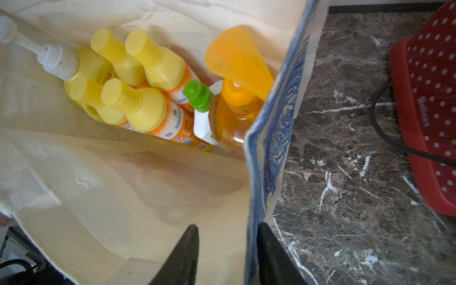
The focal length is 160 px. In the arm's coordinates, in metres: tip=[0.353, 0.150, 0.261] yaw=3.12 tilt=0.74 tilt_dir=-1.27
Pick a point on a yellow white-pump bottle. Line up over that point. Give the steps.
Yellow white-pump bottle: pixel (81, 65)
Spot straight below the gripper: (261, 197)
Offset right in the image ≈ -0.208 m
Offset up in the image ≈ 0.164 m
Image right, in the arm's axes = (cos(yaw), sin(yaw)) = (cos(3.12), sin(3.12)) = (-1.000, 0.022)
Image up, in the arm's axes = (-sin(yaw), cos(yaw)) = (-0.022, -1.000)
Move = offset right · image right + offset up · image up = -0.208 · (-1.000, 0.022) + 0.164 · (-0.022, -1.000) = (0.204, -0.169) m
Goal = tip + move = (0.353, 0.150) + (0.204, -0.169) = (0.557, -0.019) m
Length of the move = √(0.204² + (-0.169)²) = 0.265 m
Lined up before moving (within 0.02 m)? 0.265 ≥ 0.02, so no
